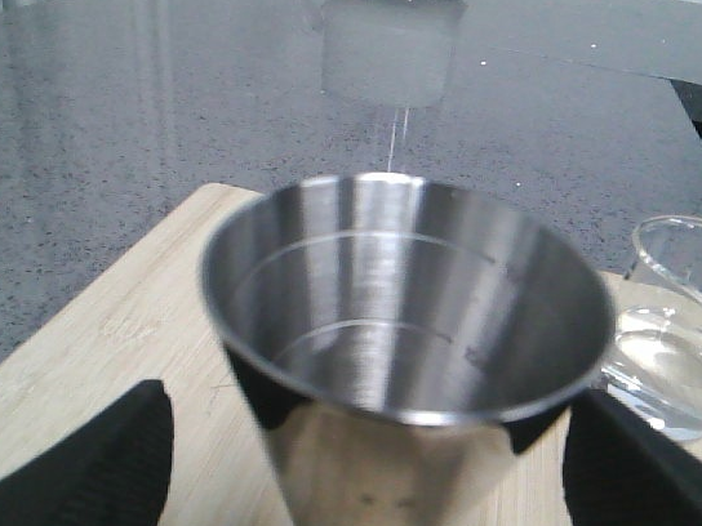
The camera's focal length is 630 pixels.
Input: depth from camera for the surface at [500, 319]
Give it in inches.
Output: About 5.0 inches.
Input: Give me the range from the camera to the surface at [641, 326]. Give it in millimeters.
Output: About 220 millimeters.
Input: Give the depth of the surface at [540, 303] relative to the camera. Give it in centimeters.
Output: About 11.9 centimeters.
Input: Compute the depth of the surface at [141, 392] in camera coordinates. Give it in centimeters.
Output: About 10.2 centimeters.
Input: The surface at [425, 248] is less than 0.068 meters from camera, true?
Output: No.
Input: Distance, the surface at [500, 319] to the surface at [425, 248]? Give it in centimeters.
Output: About 2.1 centimeters.
